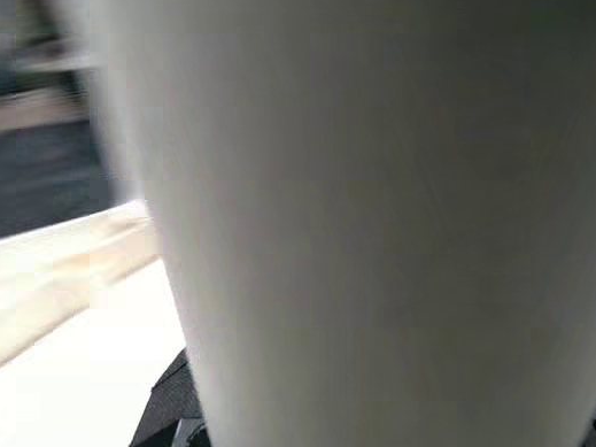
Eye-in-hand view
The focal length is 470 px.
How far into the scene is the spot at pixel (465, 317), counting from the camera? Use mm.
44 mm
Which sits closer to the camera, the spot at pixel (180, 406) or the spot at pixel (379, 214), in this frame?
The spot at pixel (379, 214)
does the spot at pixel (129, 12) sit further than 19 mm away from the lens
Yes
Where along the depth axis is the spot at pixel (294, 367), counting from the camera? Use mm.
50 mm
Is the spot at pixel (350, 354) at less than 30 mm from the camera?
No
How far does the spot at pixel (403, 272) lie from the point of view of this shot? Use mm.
44 mm
